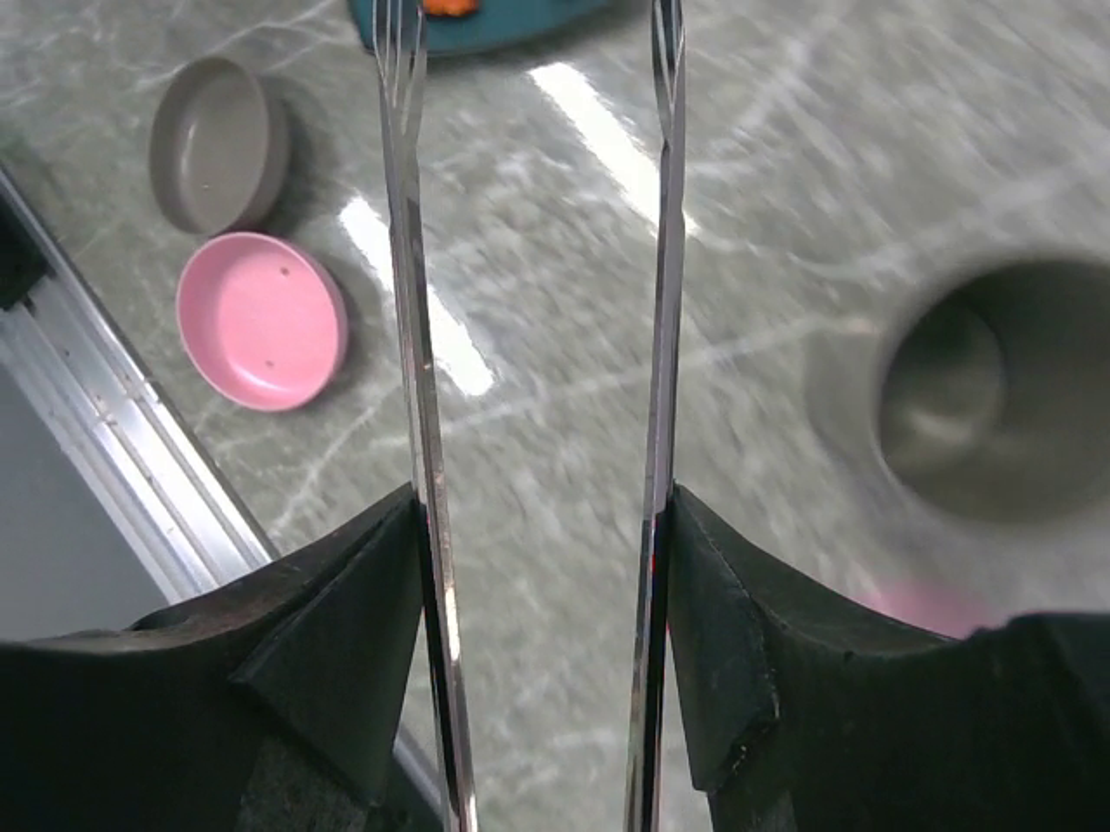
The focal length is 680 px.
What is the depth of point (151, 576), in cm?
49.1
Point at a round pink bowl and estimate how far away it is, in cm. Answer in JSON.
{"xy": [261, 307], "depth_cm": 44.5}
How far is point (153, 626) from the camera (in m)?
0.073
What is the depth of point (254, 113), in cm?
43.4
